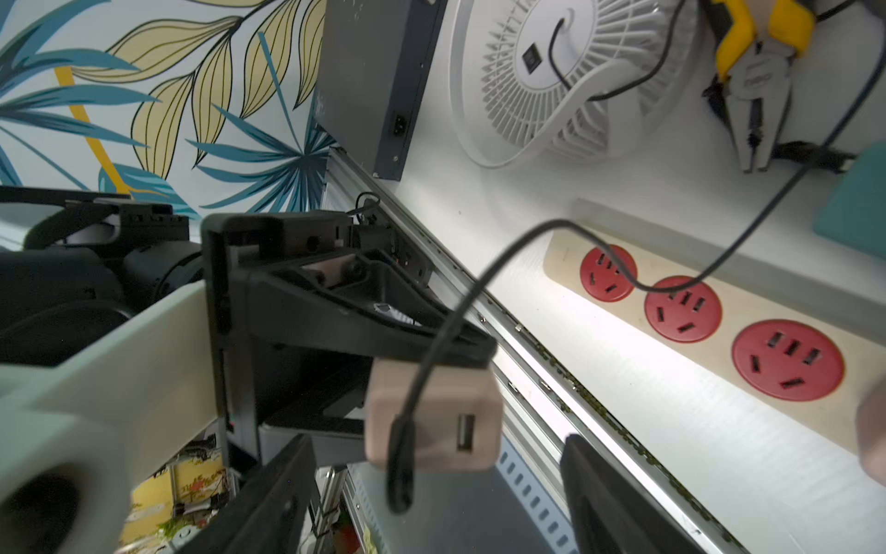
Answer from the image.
For the fingertips to be even with the power strip near <798, 358>, the arm must advance 0.055 m.
The gripper is lined up with the white fan near <518, 112> once it moves 0.057 m right and 0.084 m up.
Measured sideways from the fingers, the position of the power strip near <798, 358> is 0.173 m right.
Ignoring sideways offset, the white fan near <518, 112> is ahead of the fingertips along the approach axis by 0.184 m.
